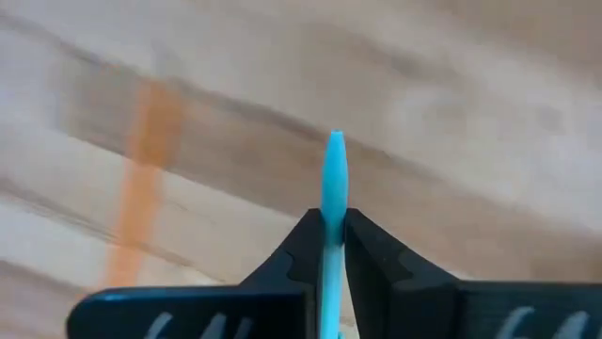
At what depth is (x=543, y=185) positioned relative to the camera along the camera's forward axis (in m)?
0.14

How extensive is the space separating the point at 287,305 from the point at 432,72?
0.394 feet

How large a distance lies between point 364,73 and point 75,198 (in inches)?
6.28

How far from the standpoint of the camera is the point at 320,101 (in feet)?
0.44

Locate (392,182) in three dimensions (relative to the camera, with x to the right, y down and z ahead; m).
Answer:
(0.041, 0.006, 0.145)

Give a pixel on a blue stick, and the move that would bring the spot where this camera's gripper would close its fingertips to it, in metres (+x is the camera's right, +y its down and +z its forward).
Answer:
[334,179], offset (-0.001, -0.016, -0.008)

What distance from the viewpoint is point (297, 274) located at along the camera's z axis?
0.205 ft

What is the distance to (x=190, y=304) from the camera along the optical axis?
0.114ft

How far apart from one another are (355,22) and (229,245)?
12.4 centimetres

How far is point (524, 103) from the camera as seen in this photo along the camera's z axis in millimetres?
128

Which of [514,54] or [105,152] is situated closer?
[514,54]

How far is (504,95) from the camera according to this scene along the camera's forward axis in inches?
5.02

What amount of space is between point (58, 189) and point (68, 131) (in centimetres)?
3.5

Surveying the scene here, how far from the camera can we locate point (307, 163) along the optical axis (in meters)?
0.14

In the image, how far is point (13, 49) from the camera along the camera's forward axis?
0.439ft

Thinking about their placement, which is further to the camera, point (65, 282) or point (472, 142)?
point (65, 282)

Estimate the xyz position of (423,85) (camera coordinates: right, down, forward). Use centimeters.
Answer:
(4.9, -3.6, 12.8)

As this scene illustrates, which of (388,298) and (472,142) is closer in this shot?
(388,298)
